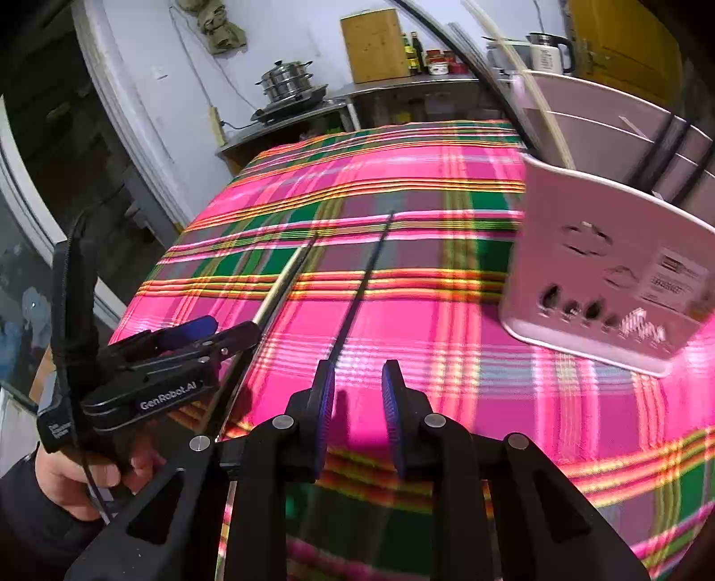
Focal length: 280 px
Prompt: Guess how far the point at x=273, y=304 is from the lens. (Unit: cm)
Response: The camera is 22.5 cm from the point at x=273, y=304.

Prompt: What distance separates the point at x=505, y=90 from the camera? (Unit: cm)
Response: It's about 7.2 cm away.

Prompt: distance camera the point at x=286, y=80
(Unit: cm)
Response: About 98.3 cm from the camera.

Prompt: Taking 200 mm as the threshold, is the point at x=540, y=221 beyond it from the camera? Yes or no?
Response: No

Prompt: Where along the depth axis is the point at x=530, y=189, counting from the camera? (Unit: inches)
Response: Maybe 3.4 in.

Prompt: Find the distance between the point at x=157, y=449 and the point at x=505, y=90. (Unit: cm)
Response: It comes to 31.9 cm.

